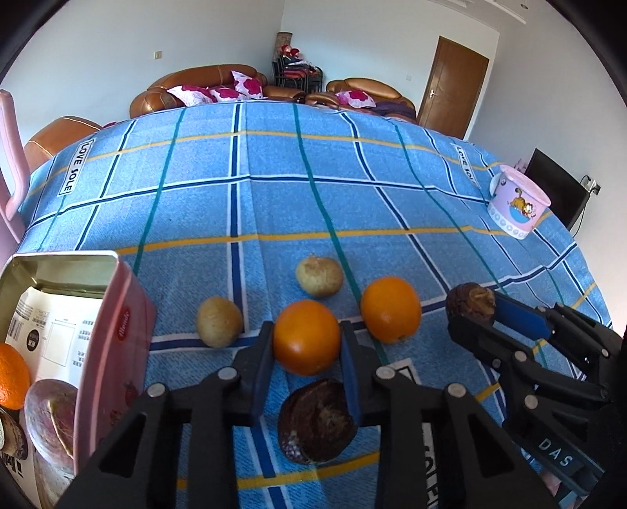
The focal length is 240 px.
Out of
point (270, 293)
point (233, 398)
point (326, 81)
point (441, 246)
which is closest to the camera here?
point (233, 398)

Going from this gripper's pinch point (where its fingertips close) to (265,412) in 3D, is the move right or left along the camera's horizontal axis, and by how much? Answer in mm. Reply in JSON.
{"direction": "left", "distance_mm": 20}

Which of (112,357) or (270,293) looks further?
(270,293)

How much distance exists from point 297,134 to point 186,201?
160mm

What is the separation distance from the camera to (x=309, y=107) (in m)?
0.28

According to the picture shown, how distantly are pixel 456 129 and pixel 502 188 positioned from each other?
4107mm

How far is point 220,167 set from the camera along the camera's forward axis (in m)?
0.22

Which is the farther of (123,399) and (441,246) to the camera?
(441,246)

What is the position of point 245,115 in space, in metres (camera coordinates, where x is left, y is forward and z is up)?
(0.079, 0.254, 0.195)

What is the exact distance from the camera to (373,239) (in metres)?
0.20

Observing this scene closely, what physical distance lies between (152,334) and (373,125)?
0.36m

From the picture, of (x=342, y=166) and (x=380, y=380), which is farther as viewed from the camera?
(x=342, y=166)

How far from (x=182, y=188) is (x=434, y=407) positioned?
9.60 inches

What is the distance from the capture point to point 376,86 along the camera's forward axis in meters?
2.65

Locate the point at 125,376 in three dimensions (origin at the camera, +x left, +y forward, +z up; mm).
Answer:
(86, 81, -52)

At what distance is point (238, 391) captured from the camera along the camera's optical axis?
0.238 feet

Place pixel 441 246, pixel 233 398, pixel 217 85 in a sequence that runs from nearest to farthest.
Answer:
pixel 233 398 → pixel 441 246 → pixel 217 85

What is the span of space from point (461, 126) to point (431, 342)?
4403 mm

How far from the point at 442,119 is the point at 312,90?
7.100 feet

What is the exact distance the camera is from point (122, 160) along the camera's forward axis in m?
0.20

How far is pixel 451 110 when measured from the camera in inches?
107.45

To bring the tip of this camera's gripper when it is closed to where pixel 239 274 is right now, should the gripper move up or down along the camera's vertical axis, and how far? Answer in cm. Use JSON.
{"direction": "up", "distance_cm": 3.1}

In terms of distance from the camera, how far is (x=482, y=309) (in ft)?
0.36

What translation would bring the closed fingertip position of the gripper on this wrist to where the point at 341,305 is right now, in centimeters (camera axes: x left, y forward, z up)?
(-2.2, 1.9, 1.1)

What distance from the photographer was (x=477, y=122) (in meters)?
2.63

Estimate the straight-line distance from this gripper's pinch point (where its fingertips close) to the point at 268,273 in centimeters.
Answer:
4.6

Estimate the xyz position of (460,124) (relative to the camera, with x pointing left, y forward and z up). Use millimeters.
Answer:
(-2551, 2836, 2389)
